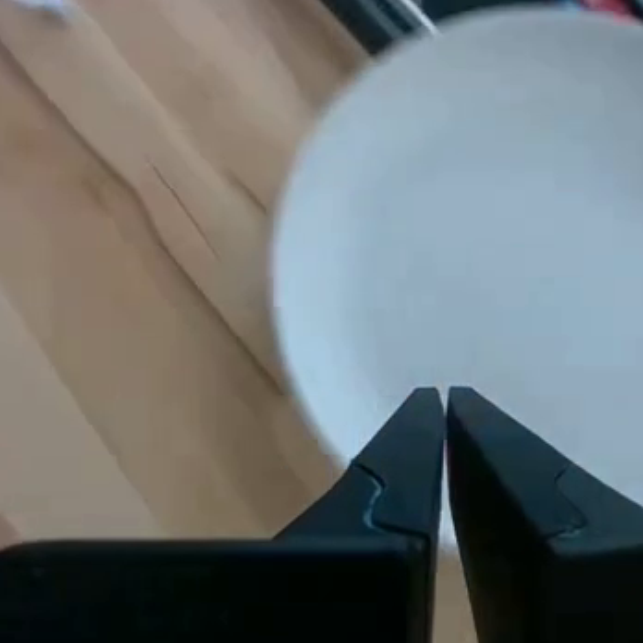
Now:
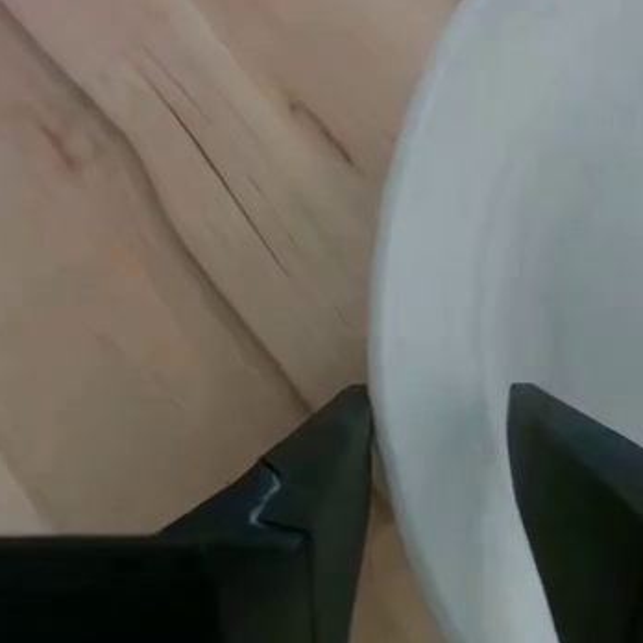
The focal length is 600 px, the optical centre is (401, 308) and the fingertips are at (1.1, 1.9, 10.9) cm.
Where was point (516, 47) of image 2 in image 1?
[350, 143]
